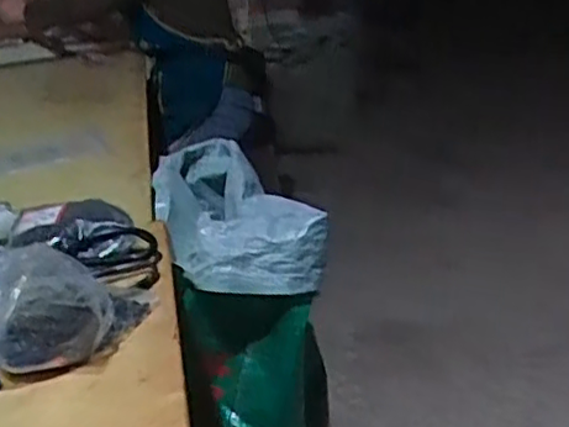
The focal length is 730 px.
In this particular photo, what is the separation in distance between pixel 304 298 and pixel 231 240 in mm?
94

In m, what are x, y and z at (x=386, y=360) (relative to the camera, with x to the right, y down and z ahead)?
(0.247, 0.356, 1.763)

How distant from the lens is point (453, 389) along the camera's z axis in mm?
1560

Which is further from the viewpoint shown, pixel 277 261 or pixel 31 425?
pixel 277 261

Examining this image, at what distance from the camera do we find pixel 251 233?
2.377 feet

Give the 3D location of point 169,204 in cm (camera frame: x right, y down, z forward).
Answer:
(-13.5, -1.1, 87.0)

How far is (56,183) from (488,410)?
96.2 centimetres

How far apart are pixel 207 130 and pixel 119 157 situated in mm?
975

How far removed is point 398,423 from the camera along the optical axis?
1483mm

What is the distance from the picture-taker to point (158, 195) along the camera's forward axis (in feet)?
2.90

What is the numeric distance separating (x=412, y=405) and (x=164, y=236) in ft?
3.01

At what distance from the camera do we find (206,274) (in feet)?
2.38

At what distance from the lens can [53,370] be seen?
583mm

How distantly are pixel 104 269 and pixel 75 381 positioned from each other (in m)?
0.16

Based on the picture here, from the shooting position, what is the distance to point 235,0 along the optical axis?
2.62m

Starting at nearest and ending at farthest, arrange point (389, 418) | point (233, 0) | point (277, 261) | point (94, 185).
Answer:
point (277, 261)
point (94, 185)
point (389, 418)
point (233, 0)

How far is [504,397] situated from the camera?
1.52 m

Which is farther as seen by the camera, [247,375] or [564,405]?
[564,405]

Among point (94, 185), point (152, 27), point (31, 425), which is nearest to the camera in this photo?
point (31, 425)

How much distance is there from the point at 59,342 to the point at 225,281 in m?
0.19

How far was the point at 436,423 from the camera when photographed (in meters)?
1.47

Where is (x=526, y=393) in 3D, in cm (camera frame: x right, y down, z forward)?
(51.4, 38.2, 153.8)
